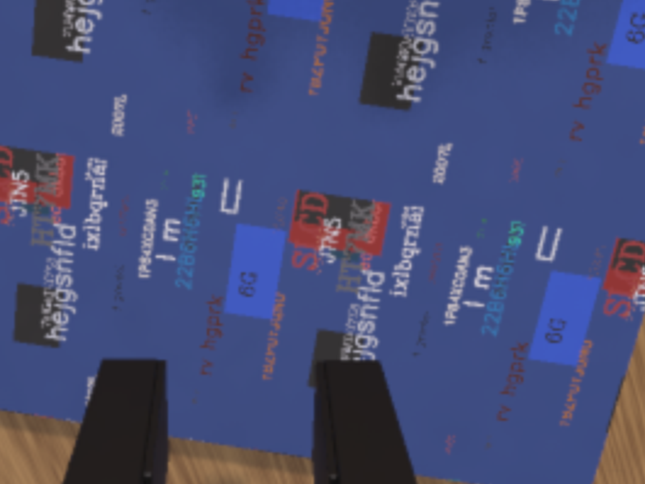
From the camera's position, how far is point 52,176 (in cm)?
21.2

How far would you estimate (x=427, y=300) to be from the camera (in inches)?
8.89

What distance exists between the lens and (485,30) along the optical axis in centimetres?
20.0

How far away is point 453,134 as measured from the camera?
8.24 inches

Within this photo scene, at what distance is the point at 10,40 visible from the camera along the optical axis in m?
0.199

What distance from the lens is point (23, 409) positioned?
238 mm
